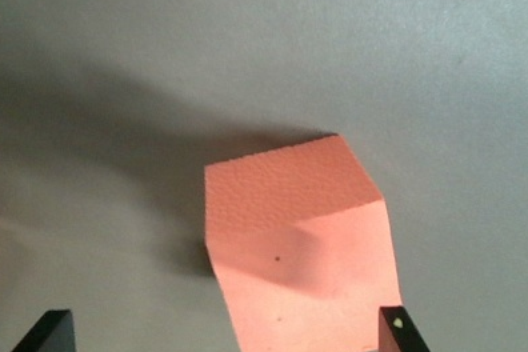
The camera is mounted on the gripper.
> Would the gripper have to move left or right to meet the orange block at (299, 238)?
Right, judging by the image.
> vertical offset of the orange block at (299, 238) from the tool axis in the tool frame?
2.2 centimetres up in the tool frame.
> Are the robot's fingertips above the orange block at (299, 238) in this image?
No.
